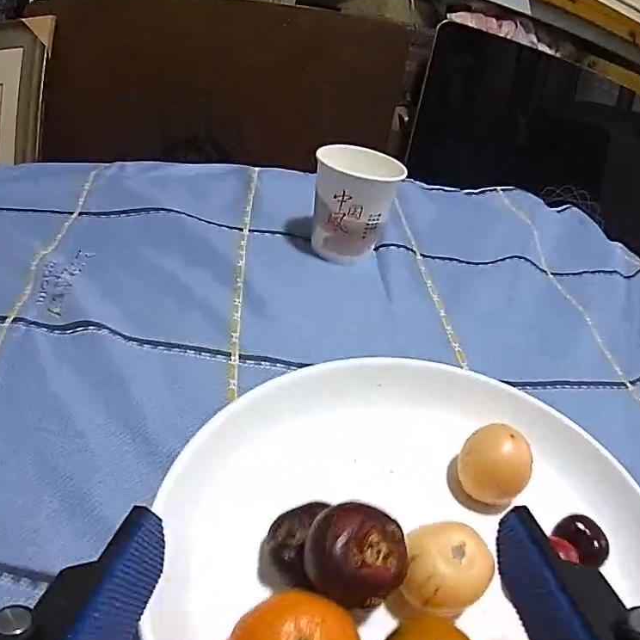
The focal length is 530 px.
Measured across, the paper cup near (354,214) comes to 0.061 meters.
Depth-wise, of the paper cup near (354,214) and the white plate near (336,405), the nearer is the white plate.
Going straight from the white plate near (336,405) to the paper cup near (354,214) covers 0.185 meters.
